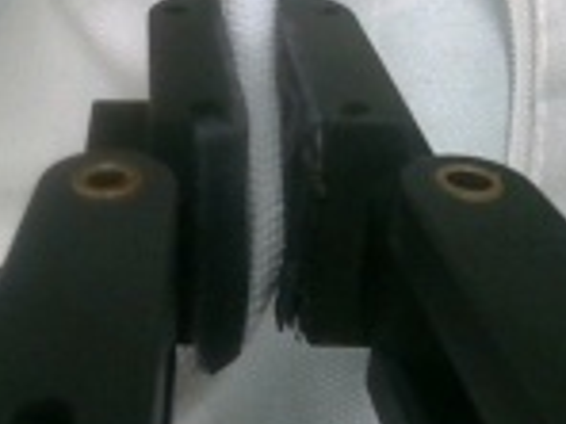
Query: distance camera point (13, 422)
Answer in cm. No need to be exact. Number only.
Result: 5
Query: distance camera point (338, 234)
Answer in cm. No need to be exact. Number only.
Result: 9
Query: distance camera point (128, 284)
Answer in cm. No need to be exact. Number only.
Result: 6
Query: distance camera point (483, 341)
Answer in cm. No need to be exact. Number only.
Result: 6
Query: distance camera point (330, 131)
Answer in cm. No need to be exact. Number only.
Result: 8
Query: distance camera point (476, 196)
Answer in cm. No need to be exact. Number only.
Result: 8
